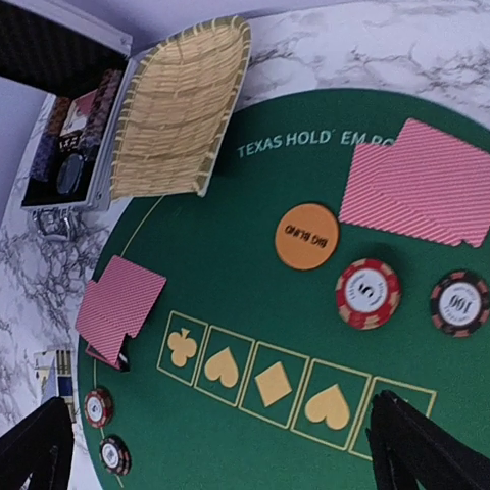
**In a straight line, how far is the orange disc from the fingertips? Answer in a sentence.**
That's about 18.0cm.

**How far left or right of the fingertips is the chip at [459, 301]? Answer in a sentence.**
It's 14.7cm right.

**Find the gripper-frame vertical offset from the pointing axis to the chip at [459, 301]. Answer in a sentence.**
It's 2.3cm down.

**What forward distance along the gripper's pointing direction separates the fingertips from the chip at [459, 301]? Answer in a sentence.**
I'd say 8.3cm.

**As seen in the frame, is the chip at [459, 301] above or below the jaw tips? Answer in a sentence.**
In the frame, the chip at [459, 301] is above the jaw tips.

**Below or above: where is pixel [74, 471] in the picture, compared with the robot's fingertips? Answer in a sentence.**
Pixel [74, 471] appears below the robot's fingertips in the picture.

